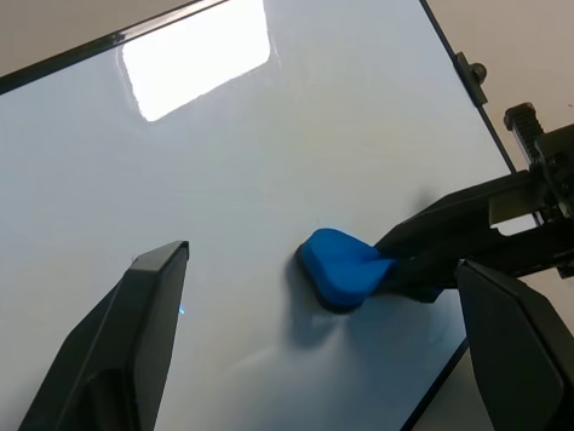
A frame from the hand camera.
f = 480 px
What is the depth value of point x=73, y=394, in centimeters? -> 7.0 centimeters
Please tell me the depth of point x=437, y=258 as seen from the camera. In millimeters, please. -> 211 millimeters
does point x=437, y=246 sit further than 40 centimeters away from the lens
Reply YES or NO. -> NO
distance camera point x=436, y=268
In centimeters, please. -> 21.1 centimeters
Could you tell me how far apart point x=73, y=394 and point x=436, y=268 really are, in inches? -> 6.7 inches
